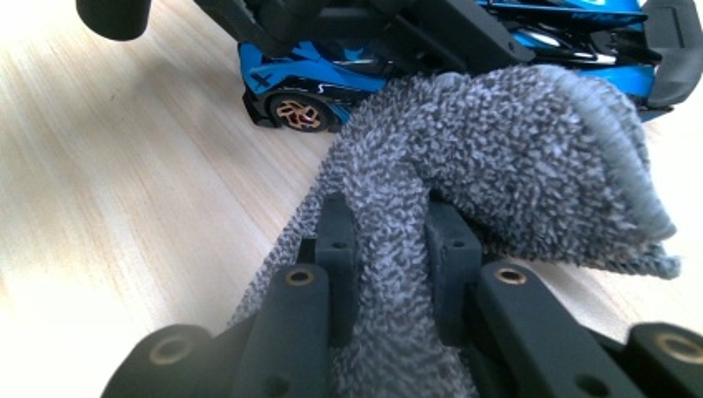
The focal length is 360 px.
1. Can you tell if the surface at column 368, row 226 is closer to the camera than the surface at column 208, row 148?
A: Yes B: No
A
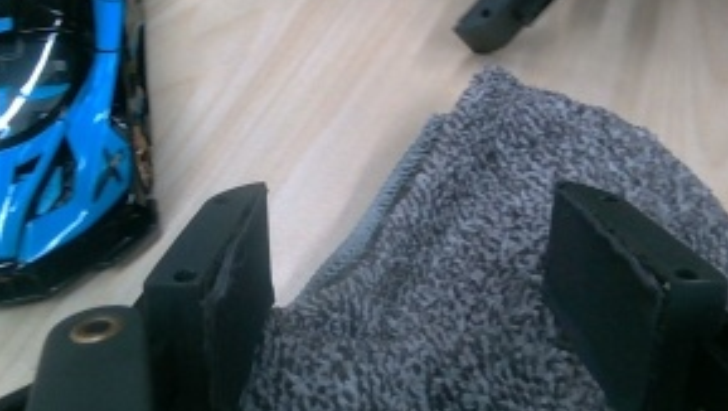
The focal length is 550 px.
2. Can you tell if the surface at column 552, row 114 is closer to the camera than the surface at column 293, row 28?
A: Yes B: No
A
